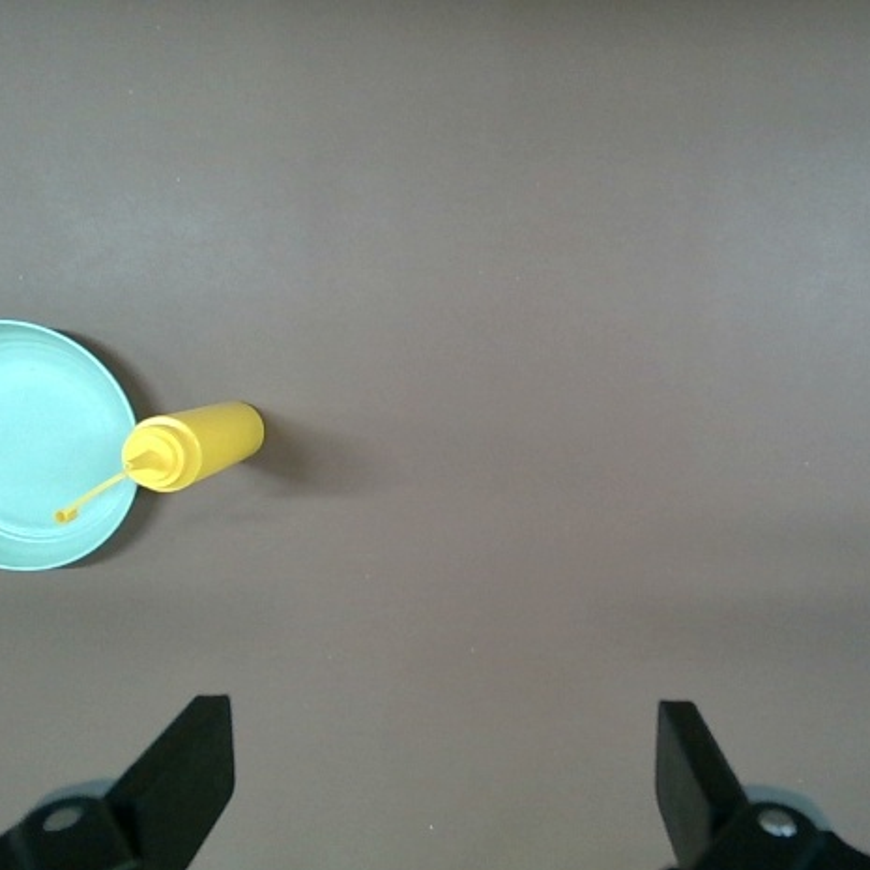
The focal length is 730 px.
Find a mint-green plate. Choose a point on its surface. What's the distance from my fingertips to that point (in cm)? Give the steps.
Where the fingertips would meet: at (451, 715), depth ≈ 16.4 cm
Mint-green plate: at (14, 420), depth ≈ 57.7 cm
Forward = object depth − fingertip depth = 57.7 − 16.4 = 41.3 cm
Right of the fingertips ≈ -37.9 cm
Down from the fingertips ≈ -8.6 cm
Straight-line distance = √(forward² + right² + down²) = √(41.3² + (-37.9)² + (-8.6)²) = 56.7 cm
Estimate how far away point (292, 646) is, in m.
0.609
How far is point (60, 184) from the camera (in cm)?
55.4
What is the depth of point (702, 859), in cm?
9.7
